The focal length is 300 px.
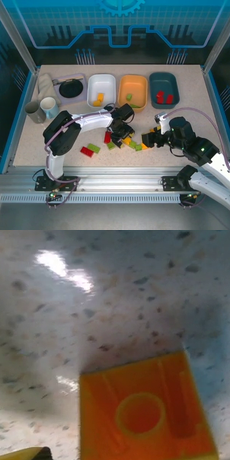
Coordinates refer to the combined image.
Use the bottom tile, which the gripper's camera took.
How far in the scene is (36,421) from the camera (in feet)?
0.336

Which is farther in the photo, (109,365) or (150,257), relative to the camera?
(109,365)

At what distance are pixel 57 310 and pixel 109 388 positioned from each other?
0.086 feet

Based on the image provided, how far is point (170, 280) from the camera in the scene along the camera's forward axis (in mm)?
66

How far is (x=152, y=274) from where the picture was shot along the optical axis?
65 millimetres

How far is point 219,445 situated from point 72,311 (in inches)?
3.84

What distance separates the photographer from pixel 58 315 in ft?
0.234

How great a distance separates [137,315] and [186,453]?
0.112 feet

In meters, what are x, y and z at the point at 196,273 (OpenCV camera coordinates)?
(0.018, -0.016, 0.066)

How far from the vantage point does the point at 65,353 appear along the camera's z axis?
0.264 feet

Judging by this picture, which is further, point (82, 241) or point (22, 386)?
point (22, 386)

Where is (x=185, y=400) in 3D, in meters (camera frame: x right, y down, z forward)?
(0.018, 0.014, 0.073)

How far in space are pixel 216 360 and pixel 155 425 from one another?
0.030 m

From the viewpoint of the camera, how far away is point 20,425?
103 millimetres

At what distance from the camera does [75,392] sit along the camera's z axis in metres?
0.093

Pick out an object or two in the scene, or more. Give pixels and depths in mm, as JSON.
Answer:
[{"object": "yellow-orange brick", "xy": [142, 422], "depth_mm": 74}]

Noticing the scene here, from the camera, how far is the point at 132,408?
7.6cm
